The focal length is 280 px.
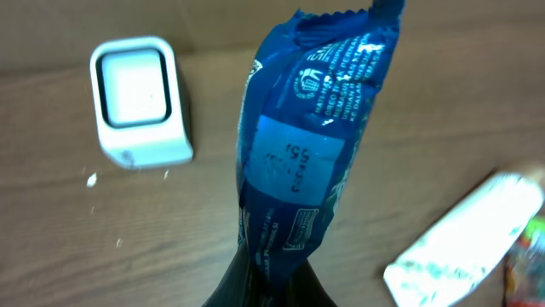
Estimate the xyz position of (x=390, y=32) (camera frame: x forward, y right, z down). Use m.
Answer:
(0.060, 0.027, -0.026)

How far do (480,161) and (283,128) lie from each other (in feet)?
1.224

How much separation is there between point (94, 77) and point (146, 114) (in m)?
0.065

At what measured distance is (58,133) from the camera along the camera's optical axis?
0.355 meters

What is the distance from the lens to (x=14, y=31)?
1.080ft

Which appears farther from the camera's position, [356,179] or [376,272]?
[356,179]

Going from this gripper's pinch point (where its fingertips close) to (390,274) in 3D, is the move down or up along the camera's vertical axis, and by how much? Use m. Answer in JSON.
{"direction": "down", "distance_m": 0.082}

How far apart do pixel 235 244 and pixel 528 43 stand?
486 mm

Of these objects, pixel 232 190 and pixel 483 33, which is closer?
pixel 232 190

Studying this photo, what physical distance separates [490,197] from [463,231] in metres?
0.047

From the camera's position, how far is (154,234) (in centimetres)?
31.1

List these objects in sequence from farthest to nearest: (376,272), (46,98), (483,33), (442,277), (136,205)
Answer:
(483,33), (46,98), (136,205), (376,272), (442,277)

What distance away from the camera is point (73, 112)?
364 millimetres

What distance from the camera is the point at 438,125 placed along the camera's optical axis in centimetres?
35.0

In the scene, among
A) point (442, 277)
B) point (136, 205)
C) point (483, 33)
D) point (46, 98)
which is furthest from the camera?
point (483, 33)

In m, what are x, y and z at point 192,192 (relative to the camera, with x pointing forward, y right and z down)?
(0.327, -0.092, 0.047)

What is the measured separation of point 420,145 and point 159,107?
1.013 ft

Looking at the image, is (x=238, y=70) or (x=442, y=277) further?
(x=238, y=70)

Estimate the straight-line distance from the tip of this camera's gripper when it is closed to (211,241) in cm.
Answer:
23.2

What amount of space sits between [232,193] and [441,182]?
248 mm

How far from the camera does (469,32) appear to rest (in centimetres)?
39.6

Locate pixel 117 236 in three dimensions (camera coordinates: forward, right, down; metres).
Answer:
(0.311, -0.173, 0.096)

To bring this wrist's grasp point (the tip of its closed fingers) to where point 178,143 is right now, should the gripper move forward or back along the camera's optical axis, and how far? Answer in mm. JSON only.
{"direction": "forward", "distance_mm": 204}

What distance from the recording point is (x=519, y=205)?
0.883 ft

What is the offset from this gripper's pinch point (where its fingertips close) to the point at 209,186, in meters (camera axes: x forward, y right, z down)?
(0.234, -0.071, 0.006)

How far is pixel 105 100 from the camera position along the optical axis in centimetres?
28.4

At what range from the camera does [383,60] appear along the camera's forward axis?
0.060 meters
